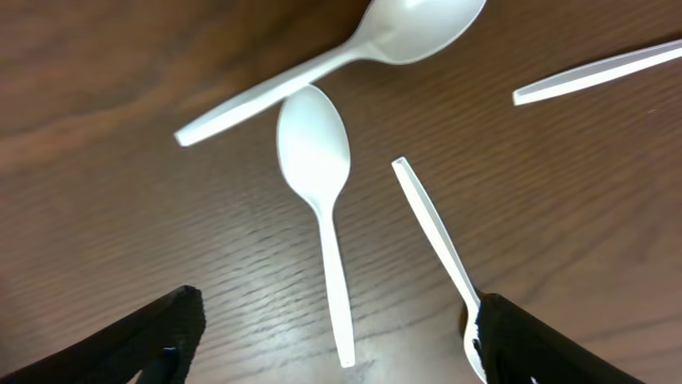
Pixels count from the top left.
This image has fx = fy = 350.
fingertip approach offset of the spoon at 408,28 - 0.114 m.
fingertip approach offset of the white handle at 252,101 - 0.109 m.
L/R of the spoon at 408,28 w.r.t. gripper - Right.
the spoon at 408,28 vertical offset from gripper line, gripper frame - 0.073 m up.
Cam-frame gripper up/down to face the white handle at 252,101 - Up.
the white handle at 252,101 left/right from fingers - 0.045 m left.
